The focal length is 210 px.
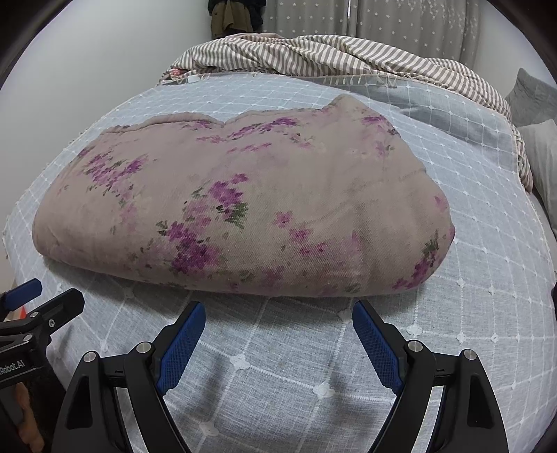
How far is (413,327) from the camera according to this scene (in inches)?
6.43

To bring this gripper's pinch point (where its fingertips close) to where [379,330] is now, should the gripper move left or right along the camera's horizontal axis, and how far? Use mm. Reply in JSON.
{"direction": "right", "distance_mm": 43}

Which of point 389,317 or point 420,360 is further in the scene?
point 389,317

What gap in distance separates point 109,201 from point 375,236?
0.216 meters

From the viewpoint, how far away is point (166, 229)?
13.1 cm

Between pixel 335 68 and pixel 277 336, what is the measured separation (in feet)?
2.563

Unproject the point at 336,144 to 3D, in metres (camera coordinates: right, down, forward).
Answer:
(0.052, -0.092, 0.178)

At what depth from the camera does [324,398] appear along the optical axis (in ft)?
0.443

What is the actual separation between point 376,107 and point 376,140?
46.9 centimetres

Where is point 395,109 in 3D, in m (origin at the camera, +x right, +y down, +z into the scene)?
(0.361, -0.420, 0.500)

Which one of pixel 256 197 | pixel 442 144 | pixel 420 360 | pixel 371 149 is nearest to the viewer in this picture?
pixel 420 360

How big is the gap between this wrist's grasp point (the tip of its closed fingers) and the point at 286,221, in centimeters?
5.1

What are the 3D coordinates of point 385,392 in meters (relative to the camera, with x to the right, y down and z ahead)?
(0.088, 0.123, 0.132)

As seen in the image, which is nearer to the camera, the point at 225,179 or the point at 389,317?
the point at 225,179

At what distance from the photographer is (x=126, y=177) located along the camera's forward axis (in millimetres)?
158

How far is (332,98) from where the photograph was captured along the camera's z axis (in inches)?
19.52

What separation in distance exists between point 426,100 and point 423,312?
65.3 cm

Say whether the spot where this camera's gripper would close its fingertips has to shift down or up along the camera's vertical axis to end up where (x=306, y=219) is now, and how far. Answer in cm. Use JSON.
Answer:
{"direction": "up", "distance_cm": 5.2}

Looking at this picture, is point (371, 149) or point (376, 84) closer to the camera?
point (371, 149)

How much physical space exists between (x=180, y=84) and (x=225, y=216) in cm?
98.6

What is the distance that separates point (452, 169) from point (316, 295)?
0.443 meters

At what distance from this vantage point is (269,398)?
0.137 meters

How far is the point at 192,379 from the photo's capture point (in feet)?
0.470

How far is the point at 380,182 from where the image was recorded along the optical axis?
0.470 feet

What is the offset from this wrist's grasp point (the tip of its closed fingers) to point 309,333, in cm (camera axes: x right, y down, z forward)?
(2.3, 3.7, 3.8)

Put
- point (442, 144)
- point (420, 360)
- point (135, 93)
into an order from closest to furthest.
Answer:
point (420, 360)
point (442, 144)
point (135, 93)

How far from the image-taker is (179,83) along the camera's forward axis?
0.695 meters
